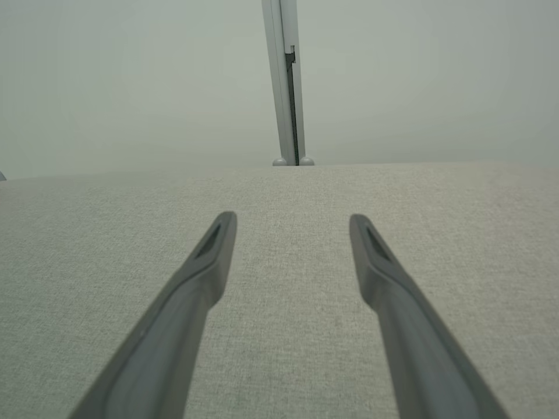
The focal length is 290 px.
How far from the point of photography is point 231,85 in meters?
0.65

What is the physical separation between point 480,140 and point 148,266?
69.2 cm

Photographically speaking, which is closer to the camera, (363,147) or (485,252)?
(485,252)

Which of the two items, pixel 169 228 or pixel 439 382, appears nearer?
pixel 439 382

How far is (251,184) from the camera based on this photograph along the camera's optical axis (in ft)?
1.28

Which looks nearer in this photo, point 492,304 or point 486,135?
point 492,304

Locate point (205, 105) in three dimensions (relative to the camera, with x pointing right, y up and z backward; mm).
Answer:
(-177, 250, -689)

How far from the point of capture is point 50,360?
0.687 ft

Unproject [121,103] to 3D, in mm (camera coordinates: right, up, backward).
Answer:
(-393, 267, -725)

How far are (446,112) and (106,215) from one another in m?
0.65

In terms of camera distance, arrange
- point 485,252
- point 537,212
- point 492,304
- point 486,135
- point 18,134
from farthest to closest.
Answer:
point 18,134 → point 486,135 → point 537,212 → point 485,252 → point 492,304

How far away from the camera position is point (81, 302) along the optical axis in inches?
9.73

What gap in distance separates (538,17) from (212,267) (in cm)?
71.7

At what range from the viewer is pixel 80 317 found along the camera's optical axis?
0.774 ft

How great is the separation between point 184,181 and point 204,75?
0.34 m

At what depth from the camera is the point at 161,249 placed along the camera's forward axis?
290 millimetres

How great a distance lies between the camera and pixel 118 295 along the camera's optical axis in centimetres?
24.8

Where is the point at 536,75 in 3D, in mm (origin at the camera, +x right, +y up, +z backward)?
(506, 265, -511)

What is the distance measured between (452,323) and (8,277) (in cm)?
40.1

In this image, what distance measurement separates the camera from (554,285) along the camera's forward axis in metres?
0.21

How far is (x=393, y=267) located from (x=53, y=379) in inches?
9.63

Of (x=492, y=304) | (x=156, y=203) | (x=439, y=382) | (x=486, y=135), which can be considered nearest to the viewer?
(x=439, y=382)

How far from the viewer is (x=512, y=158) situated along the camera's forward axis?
0.61 m
